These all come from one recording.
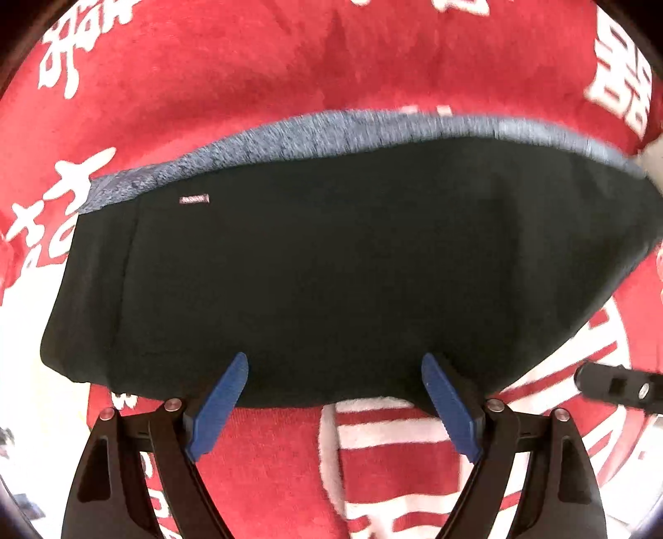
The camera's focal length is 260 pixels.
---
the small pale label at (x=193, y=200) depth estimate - 0.151 m
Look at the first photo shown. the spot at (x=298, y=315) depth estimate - 0.124 m
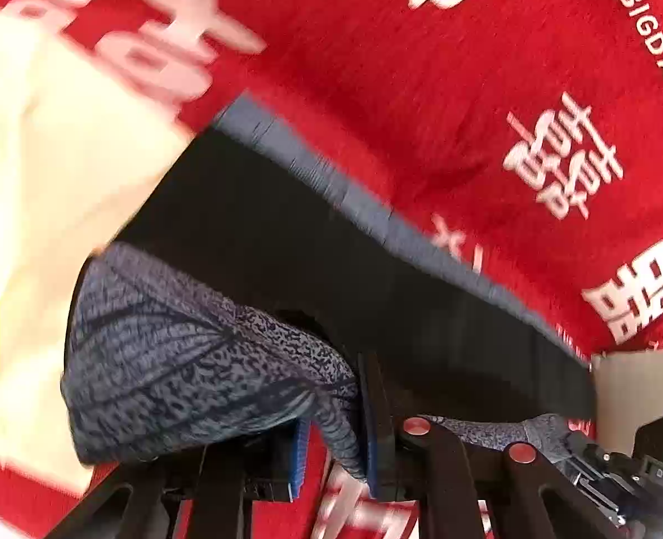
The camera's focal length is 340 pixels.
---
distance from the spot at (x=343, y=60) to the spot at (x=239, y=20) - 0.124 m
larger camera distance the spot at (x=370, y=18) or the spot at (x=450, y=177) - The spot at (x=450, y=177)
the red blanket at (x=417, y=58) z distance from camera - 0.311 m
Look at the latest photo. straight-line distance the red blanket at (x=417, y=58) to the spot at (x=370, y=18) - 0.067 m
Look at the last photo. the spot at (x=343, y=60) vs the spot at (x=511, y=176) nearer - The spot at (x=343, y=60)
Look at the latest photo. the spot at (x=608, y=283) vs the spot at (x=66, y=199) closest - The spot at (x=66, y=199)
